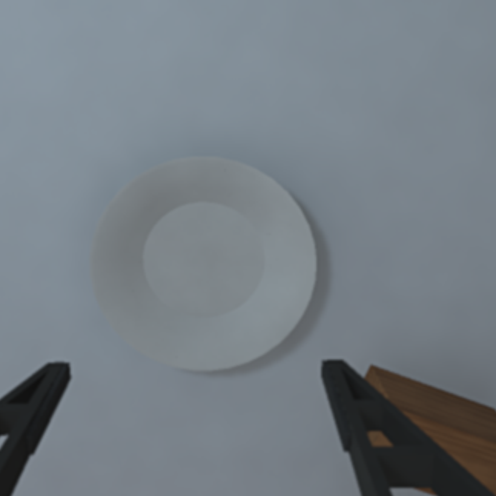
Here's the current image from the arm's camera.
The surface at (235, 281) sits twenty-two centimetres from the gripper's fingertips.
In this image, the block located at (458, 430) sits on the gripper's right.
Distance from the fingertips to the surface at (211, 212): twenty-two centimetres.
In the tool frame, the up-or-down offset from the tool line to the block located at (458, 430) is fourteen centimetres down.
From the lens, the block located at (458, 430) is about thirty-seven centimetres away.
